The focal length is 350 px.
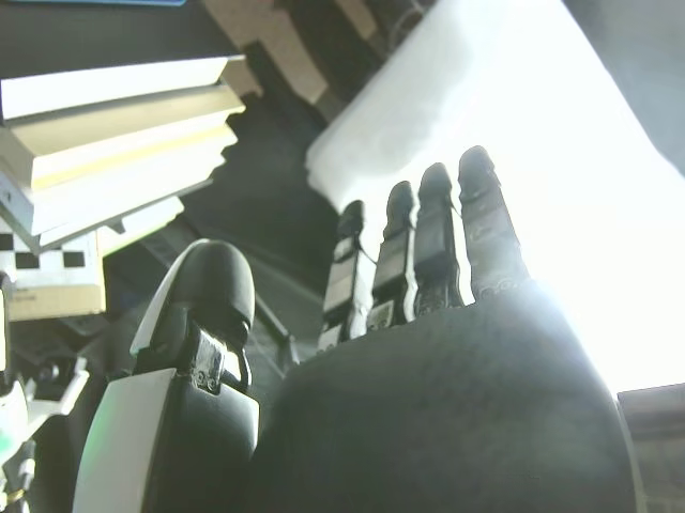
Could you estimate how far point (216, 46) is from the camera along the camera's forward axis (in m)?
0.26

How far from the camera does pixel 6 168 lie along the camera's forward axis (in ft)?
0.67

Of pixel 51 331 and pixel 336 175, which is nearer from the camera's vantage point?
pixel 51 331

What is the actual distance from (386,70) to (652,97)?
1.361 ft

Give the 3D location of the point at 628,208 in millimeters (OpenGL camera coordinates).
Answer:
(452, 110, -602)

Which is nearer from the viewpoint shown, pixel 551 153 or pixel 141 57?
pixel 141 57

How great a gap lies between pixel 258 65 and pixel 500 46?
2.493 ft

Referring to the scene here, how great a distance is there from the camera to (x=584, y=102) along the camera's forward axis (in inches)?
20.80

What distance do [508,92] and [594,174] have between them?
200 mm

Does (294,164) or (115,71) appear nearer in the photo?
(115,71)

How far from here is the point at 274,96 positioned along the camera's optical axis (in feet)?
3.50

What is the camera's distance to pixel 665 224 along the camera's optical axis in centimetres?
59.4

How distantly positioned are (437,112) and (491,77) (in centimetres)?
10.6

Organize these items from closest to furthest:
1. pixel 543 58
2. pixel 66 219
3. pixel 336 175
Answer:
pixel 66 219
pixel 543 58
pixel 336 175

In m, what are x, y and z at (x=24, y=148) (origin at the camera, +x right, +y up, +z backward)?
(-0.187, 0.068, -0.187)

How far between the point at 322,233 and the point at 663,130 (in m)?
0.82

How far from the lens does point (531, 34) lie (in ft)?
1.66

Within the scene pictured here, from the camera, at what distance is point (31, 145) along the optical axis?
18.9 centimetres

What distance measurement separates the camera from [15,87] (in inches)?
6.55

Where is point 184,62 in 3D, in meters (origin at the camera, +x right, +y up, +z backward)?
(-0.124, 0.144, -0.239)

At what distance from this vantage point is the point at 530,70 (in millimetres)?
533

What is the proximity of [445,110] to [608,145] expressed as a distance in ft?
0.88

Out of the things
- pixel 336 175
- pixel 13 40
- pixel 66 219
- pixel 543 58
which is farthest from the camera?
pixel 336 175
